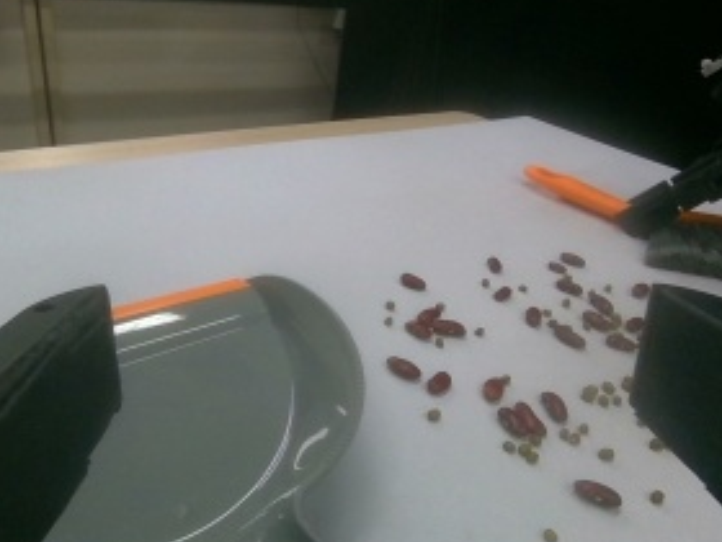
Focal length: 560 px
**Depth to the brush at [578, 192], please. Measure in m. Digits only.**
0.466

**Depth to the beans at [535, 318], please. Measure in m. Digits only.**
0.305

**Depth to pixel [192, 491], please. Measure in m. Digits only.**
0.181

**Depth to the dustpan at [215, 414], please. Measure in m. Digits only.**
0.211

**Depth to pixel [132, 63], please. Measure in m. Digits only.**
1.411

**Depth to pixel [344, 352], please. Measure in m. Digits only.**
0.220

